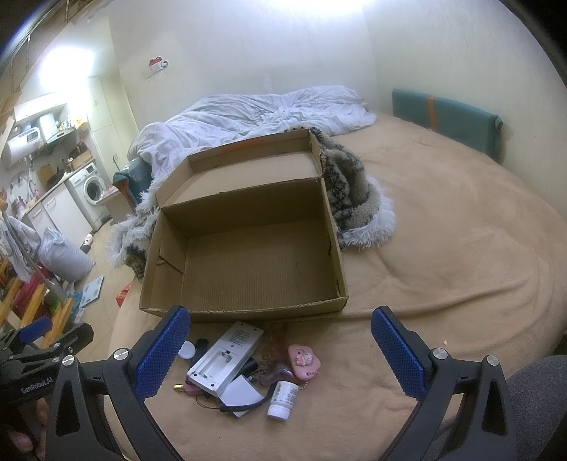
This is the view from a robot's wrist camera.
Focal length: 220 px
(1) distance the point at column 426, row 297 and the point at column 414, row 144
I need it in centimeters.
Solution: 80 cm
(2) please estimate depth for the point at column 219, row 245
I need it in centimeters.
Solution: 41 cm
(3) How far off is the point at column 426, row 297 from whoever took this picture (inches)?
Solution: 11 in
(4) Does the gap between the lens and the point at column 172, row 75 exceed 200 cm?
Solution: no
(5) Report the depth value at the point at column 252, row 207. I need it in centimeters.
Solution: 36 cm
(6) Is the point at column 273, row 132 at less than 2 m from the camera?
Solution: yes
